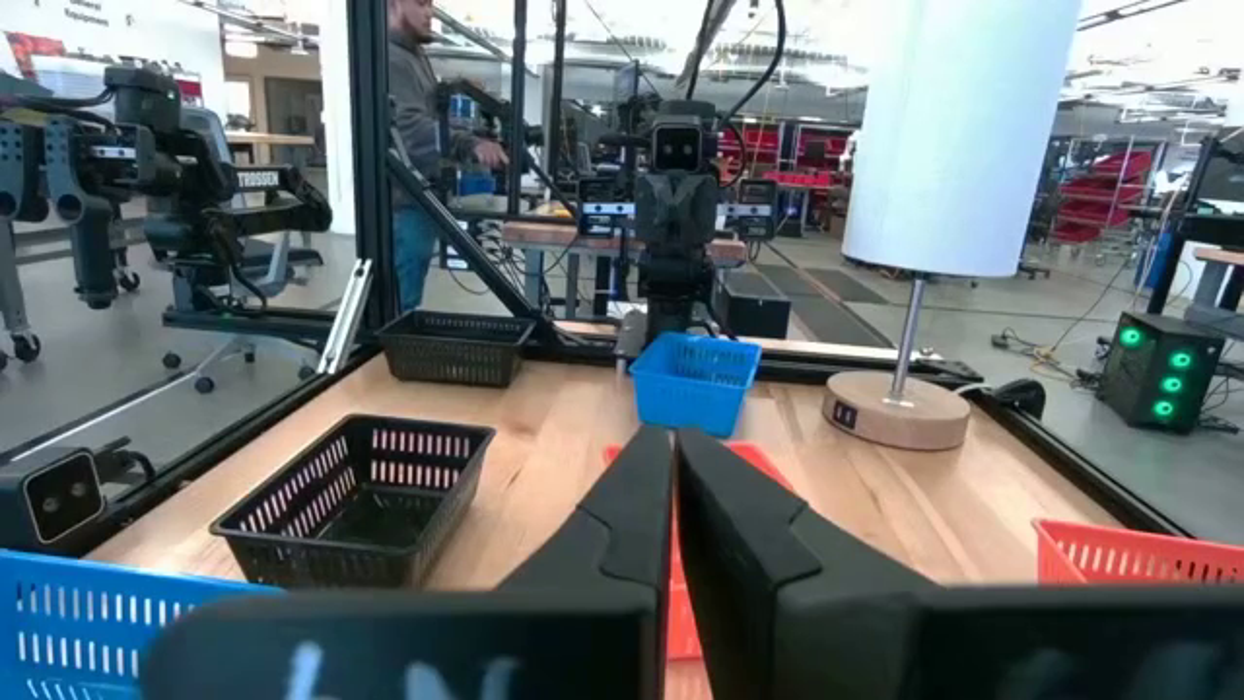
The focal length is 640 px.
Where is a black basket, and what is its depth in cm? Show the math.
Pixel: (455, 349)
Endpoints: (381, 343), (519, 353)
Span in the image = sqrt((519 - 381)^2 + (353 - 343)^2) = 138 px
Real span: about 14.9 cm
Depth = focal length * real span / span in the image = 640 * 14.9 / 138 = 69.1 cm
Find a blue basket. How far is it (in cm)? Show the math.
Pixel: (706, 385)
Endpoints: (630, 370), (745, 392)
Span in the image = sqrt((745 - 630)^2 + (392 - 370)^2) = 117 px
Real span: about 10.9 cm
Depth = focal length * real span / span in the image = 640 * 10.9 / 117 = 59.6 cm
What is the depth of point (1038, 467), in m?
0.58
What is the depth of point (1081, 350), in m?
3.71
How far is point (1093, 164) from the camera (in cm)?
402.8
